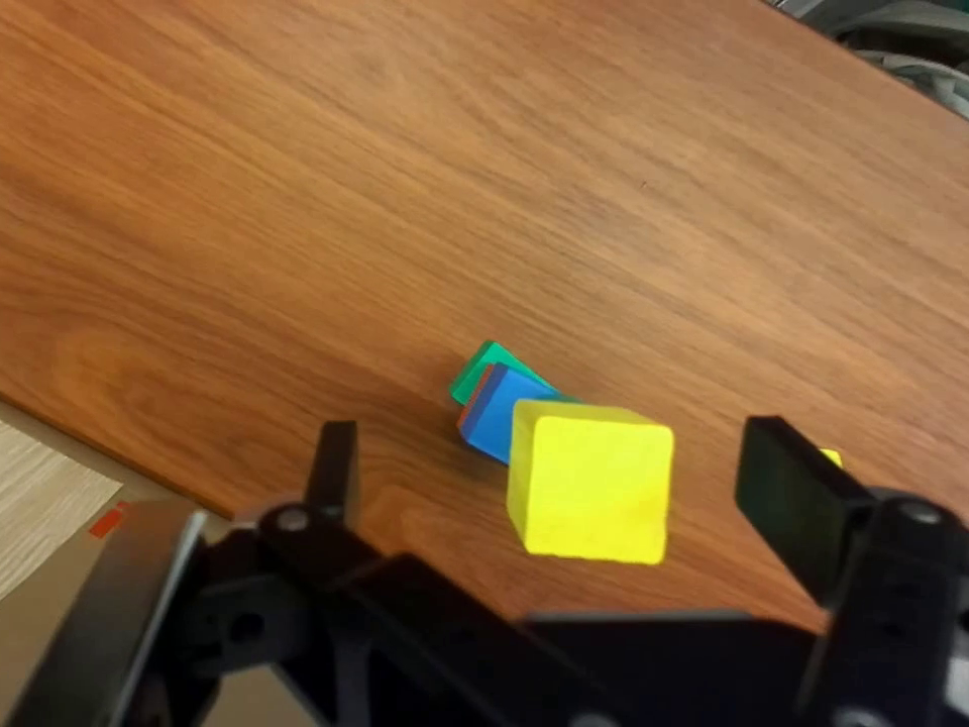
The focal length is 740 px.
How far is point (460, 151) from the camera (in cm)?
35.9
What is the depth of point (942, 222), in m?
0.366
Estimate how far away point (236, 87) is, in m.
0.354
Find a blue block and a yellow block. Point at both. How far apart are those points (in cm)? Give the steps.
Blue block: at (485, 435), depth ≈ 24.6 cm
Yellow block: at (587, 496), depth ≈ 15.8 cm
Gap across the image ≈ 1.6 cm
Depth gap = 24.6 - 15.8 = 8.8 cm
Straight-line distance = sqrt(gap across the image^2 + depth gap^2) = sqrt(1.6^2 + 8.8^2) = 8.9 cm
